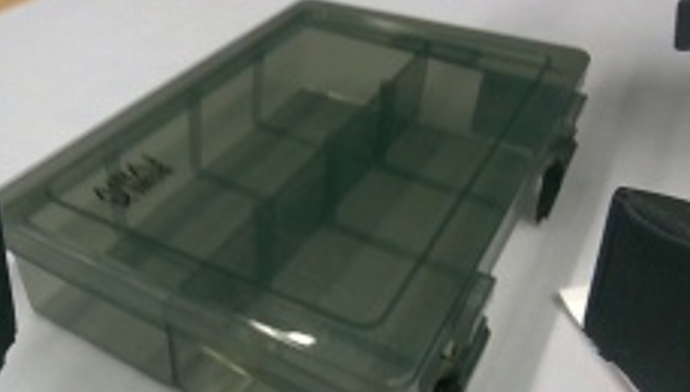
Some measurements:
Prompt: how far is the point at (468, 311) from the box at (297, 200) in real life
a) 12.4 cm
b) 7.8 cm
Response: b

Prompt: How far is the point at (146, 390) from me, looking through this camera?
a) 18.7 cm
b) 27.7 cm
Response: a

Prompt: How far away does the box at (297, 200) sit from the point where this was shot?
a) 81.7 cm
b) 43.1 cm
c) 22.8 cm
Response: c

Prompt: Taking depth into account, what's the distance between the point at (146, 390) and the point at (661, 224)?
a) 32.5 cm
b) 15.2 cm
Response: b

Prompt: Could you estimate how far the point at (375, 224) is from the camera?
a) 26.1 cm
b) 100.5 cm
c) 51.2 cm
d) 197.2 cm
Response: a

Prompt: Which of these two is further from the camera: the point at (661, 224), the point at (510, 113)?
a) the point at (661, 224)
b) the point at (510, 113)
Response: b

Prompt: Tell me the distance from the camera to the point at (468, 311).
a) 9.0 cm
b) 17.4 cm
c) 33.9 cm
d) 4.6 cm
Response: b

